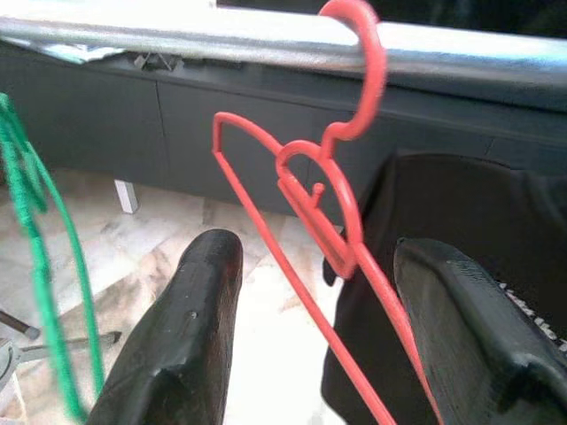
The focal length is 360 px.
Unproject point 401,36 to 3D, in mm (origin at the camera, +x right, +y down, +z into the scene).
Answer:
(44, -68, 137)

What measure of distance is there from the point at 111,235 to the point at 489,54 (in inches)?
46.23

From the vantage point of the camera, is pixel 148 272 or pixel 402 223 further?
pixel 148 272

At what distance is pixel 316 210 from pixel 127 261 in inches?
38.84

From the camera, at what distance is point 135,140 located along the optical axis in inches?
35.78

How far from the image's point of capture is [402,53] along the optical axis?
0.456ft

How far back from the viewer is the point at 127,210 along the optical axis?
1.20 meters

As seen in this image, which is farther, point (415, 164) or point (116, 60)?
point (116, 60)

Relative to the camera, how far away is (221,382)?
0.229ft

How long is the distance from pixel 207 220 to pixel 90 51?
59.2cm

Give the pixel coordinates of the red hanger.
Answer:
(341, 230)

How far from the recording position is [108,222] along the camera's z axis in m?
1.16

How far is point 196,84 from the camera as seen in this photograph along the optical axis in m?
0.79

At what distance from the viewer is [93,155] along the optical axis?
97.1 cm

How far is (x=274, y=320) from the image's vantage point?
95.1cm

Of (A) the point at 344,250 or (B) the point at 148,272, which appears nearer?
(A) the point at 344,250

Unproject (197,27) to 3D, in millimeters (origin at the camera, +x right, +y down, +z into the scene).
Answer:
(-36, -75, 144)

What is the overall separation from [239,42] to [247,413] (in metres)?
0.81
